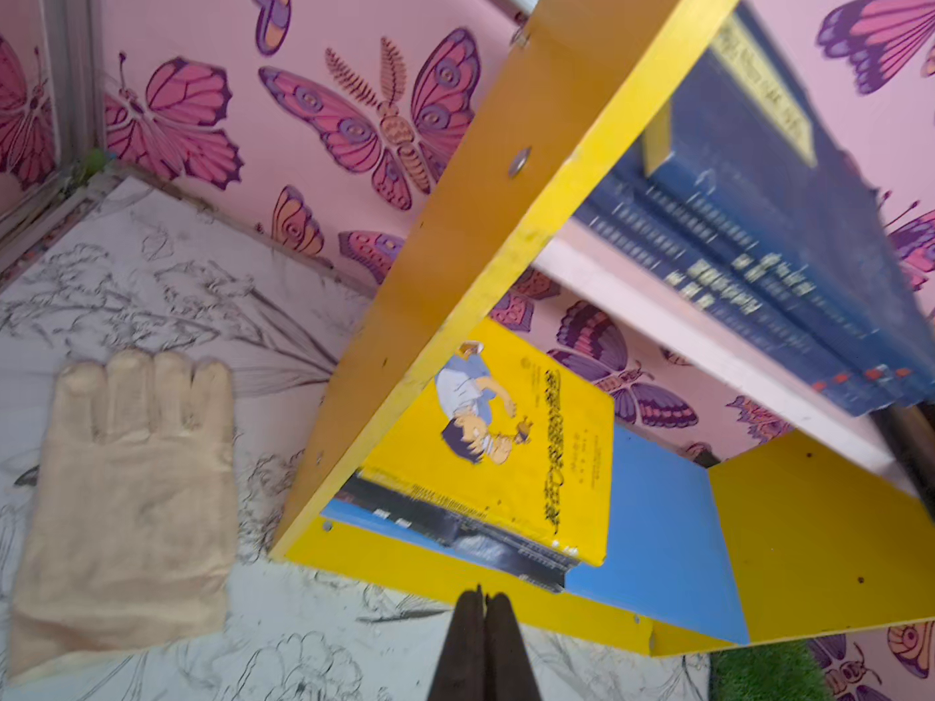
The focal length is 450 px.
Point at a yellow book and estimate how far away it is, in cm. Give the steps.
Pixel: (497, 446)
Opposite edges: (479, 520), (543, 353)
Size in the image = sqrt((543 - 479)^2 + (520 - 353)^2) = 179 px
Actual size: about 14.6 cm
Distance from the camera = focal length * actual size / size in the image = 450 * 14.6 / 179 = 36.7 cm
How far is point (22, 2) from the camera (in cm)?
39.8
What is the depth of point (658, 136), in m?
0.139
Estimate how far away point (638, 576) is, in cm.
45.5
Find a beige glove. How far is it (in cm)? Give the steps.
Pixel: (133, 529)
Opposite edges: (118, 653), (140, 352)
Size in the image = sqrt((140 - 118)^2 + (653 - 352)^2) = 302 px
Actual size: about 23.8 cm
Distance from the camera = focal length * actual size / size in the image = 450 * 23.8 / 302 = 35.5 cm
